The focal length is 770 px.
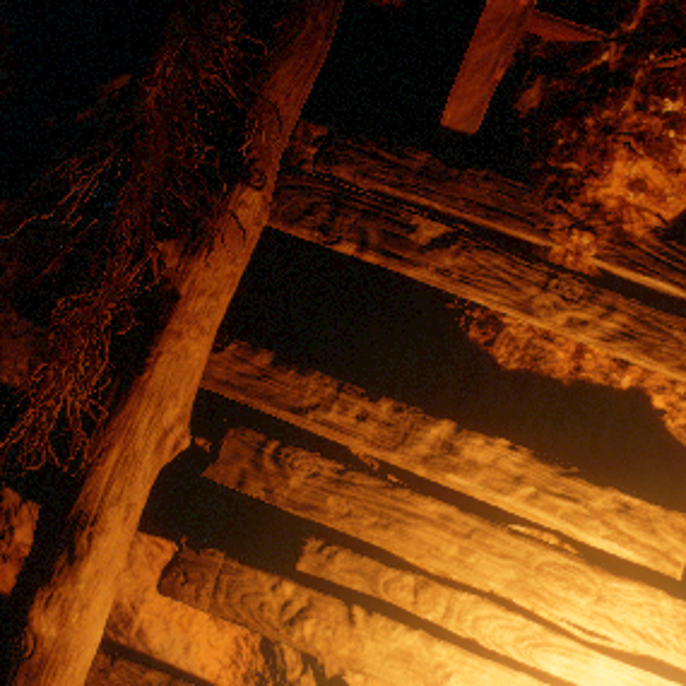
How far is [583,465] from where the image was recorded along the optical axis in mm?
3278

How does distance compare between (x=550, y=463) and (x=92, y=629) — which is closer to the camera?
(x=92, y=629)

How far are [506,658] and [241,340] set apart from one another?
5.77 feet

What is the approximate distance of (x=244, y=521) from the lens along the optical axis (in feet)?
11.7

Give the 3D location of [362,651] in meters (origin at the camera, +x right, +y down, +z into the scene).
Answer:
(0.06, 1.17, 3.07)

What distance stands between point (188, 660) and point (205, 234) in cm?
225

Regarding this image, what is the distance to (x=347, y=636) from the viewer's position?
3065 millimetres

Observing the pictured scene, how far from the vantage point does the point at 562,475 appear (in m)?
3.05

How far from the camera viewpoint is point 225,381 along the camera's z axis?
3.04m

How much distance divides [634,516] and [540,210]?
47.7 inches

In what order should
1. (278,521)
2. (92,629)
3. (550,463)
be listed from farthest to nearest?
1. (278,521)
2. (550,463)
3. (92,629)

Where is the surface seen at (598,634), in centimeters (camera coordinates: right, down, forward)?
(103, 117, 332)

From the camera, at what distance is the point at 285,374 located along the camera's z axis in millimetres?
3041

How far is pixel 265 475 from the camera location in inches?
120

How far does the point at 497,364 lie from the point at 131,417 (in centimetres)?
146

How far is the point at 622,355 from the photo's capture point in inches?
121

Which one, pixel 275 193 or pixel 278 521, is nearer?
pixel 275 193

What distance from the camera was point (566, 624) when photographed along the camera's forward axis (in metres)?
3.34

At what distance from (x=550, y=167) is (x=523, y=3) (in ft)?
2.12

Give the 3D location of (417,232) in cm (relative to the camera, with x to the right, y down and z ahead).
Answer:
(29, -44, 304)

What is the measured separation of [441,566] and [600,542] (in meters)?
0.60

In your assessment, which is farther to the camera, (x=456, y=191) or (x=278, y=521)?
(x=278, y=521)

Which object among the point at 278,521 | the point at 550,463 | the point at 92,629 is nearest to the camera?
the point at 92,629
